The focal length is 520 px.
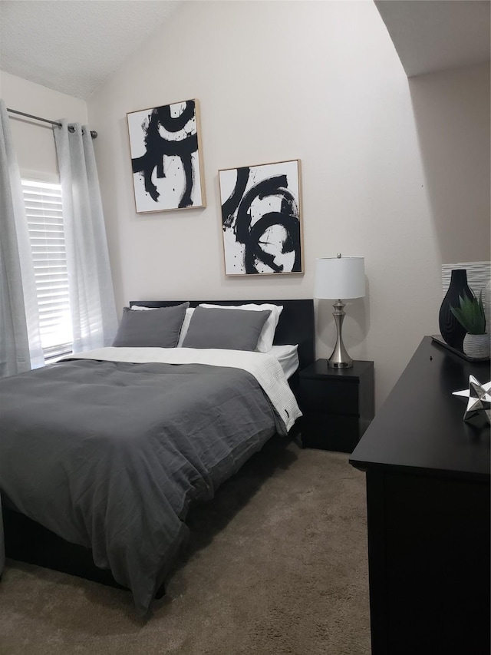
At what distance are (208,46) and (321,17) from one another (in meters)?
0.87

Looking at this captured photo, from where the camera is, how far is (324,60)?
11.5 ft

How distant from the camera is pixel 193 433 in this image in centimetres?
227

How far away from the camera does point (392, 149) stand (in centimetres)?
339

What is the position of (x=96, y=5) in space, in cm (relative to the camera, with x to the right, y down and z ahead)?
(-102, -220, 357)

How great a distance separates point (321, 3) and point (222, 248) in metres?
1.78

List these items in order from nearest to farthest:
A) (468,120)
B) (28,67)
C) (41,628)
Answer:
(41,628)
(468,120)
(28,67)

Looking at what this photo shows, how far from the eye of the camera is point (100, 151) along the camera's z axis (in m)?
4.43

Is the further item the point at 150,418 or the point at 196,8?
the point at 196,8

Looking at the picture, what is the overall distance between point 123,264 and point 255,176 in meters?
1.42

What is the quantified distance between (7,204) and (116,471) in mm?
2408

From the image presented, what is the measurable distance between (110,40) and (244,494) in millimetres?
3404

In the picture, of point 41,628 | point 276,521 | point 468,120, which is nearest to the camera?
point 41,628

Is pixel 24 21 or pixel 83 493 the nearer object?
pixel 83 493

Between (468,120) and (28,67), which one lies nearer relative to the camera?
(468,120)

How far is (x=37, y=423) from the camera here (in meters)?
2.18

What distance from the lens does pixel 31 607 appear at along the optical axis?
6.49ft

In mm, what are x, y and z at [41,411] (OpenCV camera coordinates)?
(-889, 365, 2275)

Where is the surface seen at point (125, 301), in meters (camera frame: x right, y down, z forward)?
(-1.04, -0.23, 4.52)

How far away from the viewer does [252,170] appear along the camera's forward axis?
12.4 ft

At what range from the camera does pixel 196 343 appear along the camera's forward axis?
355cm

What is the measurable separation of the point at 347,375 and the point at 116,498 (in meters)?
1.79

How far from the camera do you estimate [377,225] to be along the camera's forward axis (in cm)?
349
